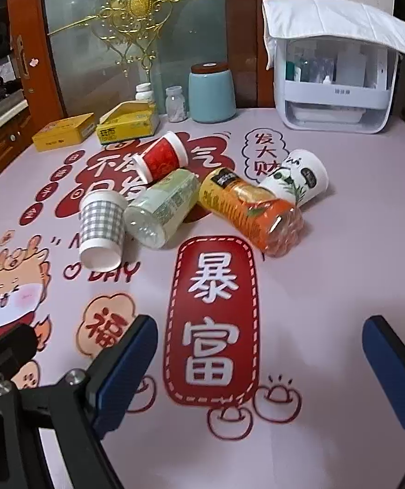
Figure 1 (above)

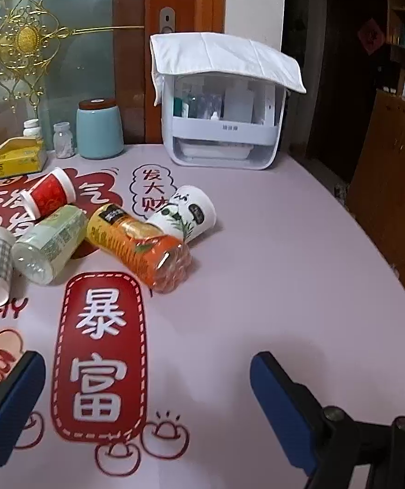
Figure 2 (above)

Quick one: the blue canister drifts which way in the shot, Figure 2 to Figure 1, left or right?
right
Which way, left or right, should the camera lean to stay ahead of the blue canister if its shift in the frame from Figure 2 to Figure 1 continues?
right
